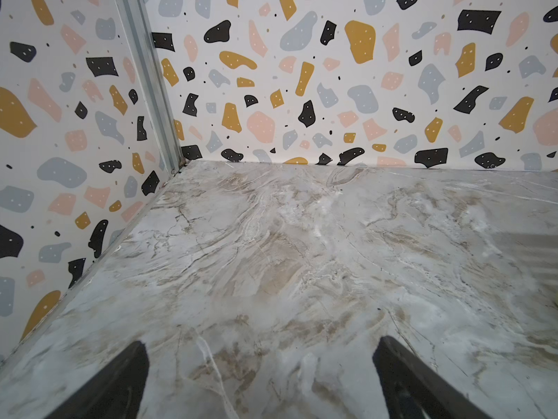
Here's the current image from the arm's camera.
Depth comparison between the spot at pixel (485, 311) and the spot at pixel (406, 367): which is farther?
The spot at pixel (485, 311) is the farther one.

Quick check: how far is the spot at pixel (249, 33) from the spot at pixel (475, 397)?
roughly 0.490 m

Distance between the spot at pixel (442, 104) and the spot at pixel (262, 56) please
They're about 0.318 m apart.

